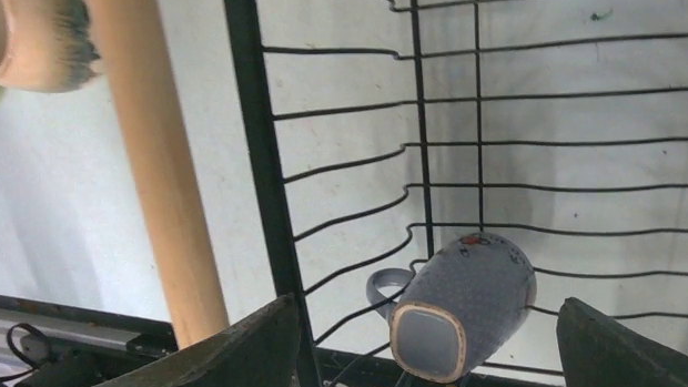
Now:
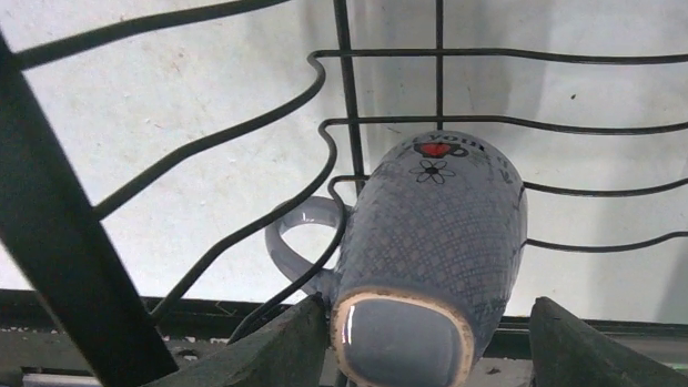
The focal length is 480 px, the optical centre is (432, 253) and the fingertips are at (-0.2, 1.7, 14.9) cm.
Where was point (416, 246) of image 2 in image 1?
[445, 291]
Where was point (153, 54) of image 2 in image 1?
[323, 185]
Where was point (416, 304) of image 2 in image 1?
[438, 314]
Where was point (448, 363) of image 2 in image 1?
[454, 355]
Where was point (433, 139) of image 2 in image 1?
[471, 235]
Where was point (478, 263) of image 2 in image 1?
[484, 306]
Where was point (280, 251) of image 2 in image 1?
[374, 296]
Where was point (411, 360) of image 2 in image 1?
[433, 352]
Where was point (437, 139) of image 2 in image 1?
[474, 235]
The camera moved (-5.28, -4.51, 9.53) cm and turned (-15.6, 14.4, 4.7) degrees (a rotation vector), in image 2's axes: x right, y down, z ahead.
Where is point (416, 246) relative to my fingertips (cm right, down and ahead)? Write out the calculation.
Match in image 1: (445, 291)
Lens distortion: small
With the camera's turn undone = (445, 291) rotated by (15.6, -14.4, -4.7) degrees = (319, 162)
Parallax in x = 319 - 416 = -97 px
Pixels from centre = 319 - 432 = -113 px
Depth = (focal length * move right - pixels from centre * move ahead) / parallax = (480 * (-5.28) - (-113) * 9.53) / (-97) = (-2534.4 - (-1076.89)) / (-97) = -1457.51 / (-97) = 15.0 cm
Right of the camera = (x - centre x) * depth / focal length = (416 - 432) * 15.0 / 480 = -0.5 cm
Down from the camera = (y - centre y) * depth / focal length = (246 - 253) * 15.0 / 480 = -0.2 cm
From the fingertips = (right, down, depth) - fingertips = (-0.5, -0.2, 15.0) - (-0.2, 1.7, 14.9) = (-0.3, -1.9, 0.1) cm
If I closed now, would that point be between the fingertips? maybe
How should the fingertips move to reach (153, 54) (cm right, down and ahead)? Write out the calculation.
Match in image 1: (323, 185)
Lens distortion: small, but there's too little parallax to triangulate reliably
Depth by eye: about 20.8 cm
Right of the camera = (x - centre x) * depth / focal length = (153 - 432) * 20.8 / 480 = -12.1 cm
Down from the camera = (y - centre y) * depth / focal length = (54 - 253) * 20.8 / 480 = -8.6 cm
From the fingertips = (right, down, depth) - fingertips = (-12.1, -8.6, 20.8) - (-0.2, 1.7, 14.9) = (-11.9, -10.3, 5.9) cm
If I closed now, would that point be between the fingertips? no
